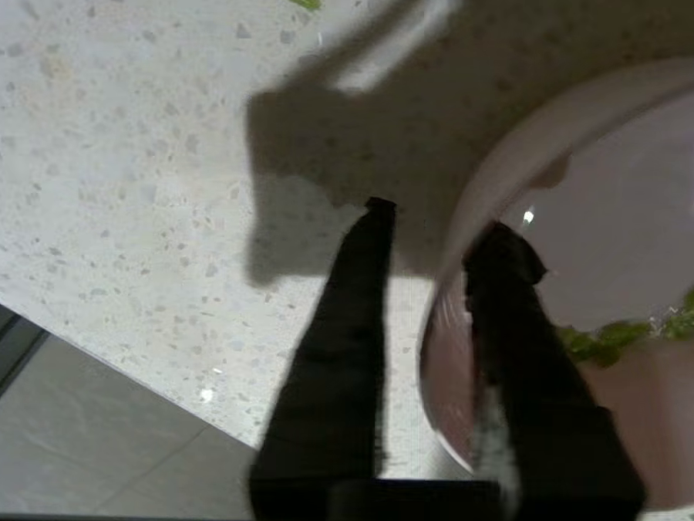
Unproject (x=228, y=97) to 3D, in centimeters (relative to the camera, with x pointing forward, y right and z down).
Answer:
(12.5, -2.8, -3.9)

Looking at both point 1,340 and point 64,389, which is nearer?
point 1,340

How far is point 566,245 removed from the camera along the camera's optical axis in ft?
0.48

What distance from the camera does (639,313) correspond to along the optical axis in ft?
0.52

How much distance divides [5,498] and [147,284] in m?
2.37

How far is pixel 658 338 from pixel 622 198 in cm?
5.4

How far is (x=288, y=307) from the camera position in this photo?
160 millimetres

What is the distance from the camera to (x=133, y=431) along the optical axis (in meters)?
1.71

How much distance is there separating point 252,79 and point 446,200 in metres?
0.06

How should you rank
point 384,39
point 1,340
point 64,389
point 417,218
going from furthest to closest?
point 64,389 > point 1,340 > point 417,218 > point 384,39

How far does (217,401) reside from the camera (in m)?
0.19

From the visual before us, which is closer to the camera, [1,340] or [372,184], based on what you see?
[372,184]

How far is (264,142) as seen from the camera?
130 millimetres

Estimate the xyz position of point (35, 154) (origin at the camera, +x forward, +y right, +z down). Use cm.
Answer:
(13.7, -8.1, -2.7)

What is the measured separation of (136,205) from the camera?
5.62 inches

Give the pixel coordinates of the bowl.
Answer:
(651, 237)

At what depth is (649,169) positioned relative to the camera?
13.2cm

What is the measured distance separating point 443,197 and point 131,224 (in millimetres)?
87
